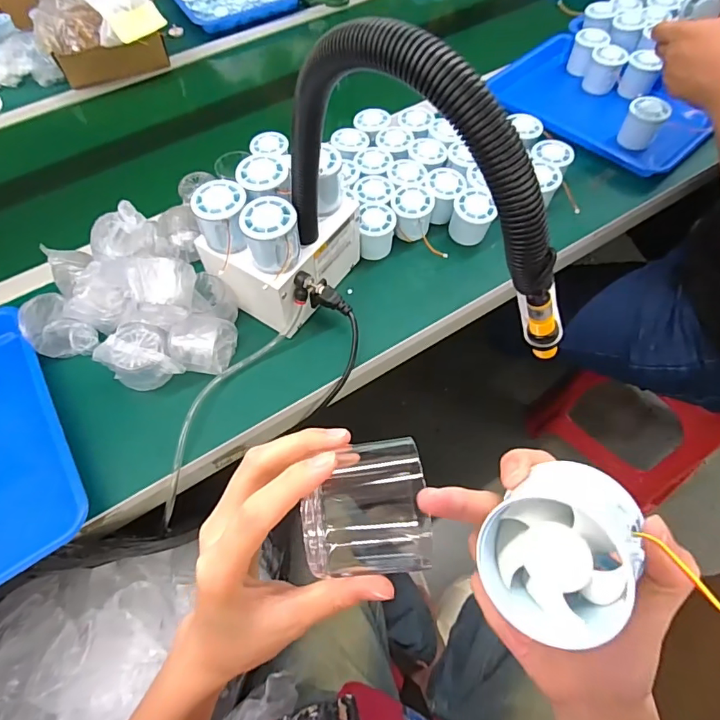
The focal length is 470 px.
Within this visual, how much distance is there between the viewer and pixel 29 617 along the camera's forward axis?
506mm

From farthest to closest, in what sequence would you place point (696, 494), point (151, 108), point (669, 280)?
point (696, 494), point (151, 108), point (669, 280)

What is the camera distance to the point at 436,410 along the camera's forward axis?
136.2 cm

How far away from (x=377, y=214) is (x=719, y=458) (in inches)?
44.45

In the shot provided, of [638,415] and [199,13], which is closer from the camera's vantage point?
[199,13]

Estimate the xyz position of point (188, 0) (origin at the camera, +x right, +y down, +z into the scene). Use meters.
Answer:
(-0.399, -0.835, 1.048)

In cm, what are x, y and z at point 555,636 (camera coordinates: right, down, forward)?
(6.8, 9.7, 17.3)

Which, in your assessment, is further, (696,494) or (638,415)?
(638,415)

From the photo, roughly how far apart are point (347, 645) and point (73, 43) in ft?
3.780

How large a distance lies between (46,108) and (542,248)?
42.30 inches

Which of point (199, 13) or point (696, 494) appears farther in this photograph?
point (696, 494)

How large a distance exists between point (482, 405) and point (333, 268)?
0.906m

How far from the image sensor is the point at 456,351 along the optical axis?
4.407 ft

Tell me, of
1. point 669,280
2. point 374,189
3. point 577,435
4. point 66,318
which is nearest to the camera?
point 66,318

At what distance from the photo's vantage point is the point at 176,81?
1024 millimetres

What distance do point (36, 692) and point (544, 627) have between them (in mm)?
559

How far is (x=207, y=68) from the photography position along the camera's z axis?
1402 millimetres

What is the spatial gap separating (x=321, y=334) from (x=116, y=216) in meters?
0.277

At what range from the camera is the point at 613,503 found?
0.637 feet

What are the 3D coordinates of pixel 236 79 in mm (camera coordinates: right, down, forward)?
(-400, -904, 1468)

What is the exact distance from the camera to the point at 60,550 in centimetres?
47.5

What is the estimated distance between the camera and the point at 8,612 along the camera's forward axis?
0.530 metres

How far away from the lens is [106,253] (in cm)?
50.6
